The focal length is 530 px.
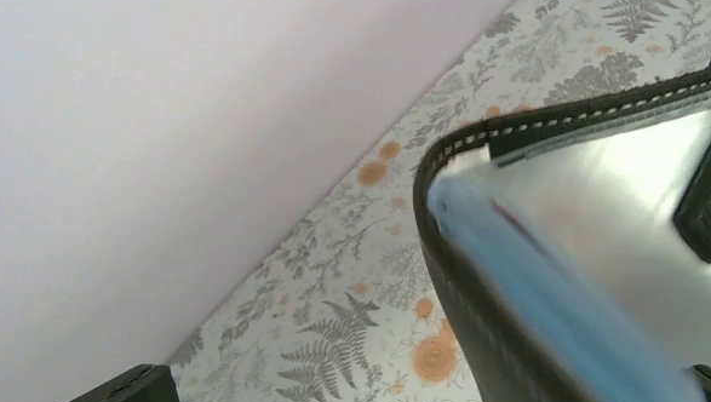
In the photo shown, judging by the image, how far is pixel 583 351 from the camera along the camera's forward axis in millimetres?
67

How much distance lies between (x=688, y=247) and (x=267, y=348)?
0.53 metres

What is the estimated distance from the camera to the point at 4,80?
43.2cm

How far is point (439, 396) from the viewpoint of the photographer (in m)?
0.48

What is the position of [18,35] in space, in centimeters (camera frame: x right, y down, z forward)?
(-25.3, -12.5, 42.6)

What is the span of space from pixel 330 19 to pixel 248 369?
395 mm

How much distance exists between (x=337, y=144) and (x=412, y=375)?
306 mm

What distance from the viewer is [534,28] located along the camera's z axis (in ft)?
2.34

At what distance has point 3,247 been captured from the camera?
483mm

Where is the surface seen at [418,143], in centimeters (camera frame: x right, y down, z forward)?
(8.3, -7.4, 67.7)

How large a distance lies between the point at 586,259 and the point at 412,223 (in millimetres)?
499

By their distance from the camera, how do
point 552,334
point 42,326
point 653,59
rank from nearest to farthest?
point 552,334
point 42,326
point 653,59

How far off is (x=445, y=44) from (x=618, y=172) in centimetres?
65.7

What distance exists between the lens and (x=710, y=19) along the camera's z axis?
23.48 inches

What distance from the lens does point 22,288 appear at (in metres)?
0.51

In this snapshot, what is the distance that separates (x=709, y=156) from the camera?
10.4 centimetres

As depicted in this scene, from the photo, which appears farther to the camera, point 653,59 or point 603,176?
point 653,59

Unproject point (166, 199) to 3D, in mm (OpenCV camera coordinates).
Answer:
(-191, -2, 561)

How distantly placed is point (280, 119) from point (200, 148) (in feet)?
0.32

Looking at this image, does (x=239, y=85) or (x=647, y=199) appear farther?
(x=239, y=85)

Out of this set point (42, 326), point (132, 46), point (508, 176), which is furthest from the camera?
point (42, 326)

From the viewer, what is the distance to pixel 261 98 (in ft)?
1.90

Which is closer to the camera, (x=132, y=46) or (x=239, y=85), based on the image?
(x=132, y=46)
